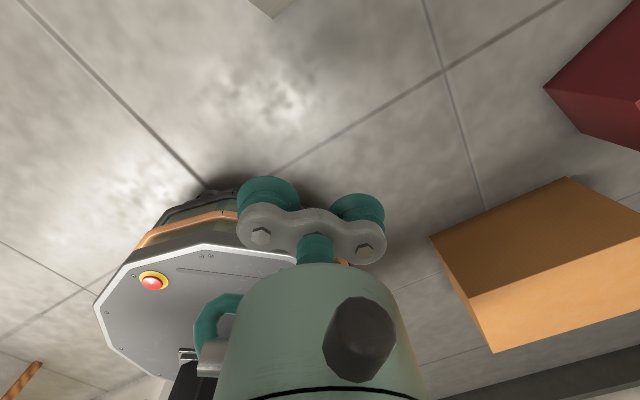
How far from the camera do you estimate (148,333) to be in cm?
51.7

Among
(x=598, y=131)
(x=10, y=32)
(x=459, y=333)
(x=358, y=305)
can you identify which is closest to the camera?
(x=358, y=305)

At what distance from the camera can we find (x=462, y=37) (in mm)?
479

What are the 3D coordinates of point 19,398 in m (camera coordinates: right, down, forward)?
(-1.439, 0.951, 1.179)

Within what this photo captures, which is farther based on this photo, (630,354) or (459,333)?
(630,354)

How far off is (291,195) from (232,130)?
491 millimetres

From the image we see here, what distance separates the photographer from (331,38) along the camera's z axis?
0.47 m

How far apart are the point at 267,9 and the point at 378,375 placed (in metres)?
0.44

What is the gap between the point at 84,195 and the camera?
0.62 meters

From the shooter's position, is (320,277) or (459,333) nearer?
(320,277)

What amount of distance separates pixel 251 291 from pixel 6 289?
124.6 centimetres

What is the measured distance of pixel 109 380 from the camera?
44.33 inches

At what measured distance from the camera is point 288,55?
482 mm

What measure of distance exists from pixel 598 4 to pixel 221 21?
27.67 inches

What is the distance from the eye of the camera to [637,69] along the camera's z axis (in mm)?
401

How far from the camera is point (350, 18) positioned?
45.5cm

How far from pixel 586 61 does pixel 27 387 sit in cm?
226.6

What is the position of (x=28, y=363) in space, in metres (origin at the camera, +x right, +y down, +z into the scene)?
(-1.209, 0.678, 1.021)

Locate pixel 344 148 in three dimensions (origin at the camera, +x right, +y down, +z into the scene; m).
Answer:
(0.059, -0.123, 0.588)

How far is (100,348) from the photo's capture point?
0.99 m

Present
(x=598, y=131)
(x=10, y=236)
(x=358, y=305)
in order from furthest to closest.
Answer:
(x=10, y=236) → (x=598, y=131) → (x=358, y=305)

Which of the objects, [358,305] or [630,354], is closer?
[358,305]

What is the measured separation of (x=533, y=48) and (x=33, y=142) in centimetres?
108.3
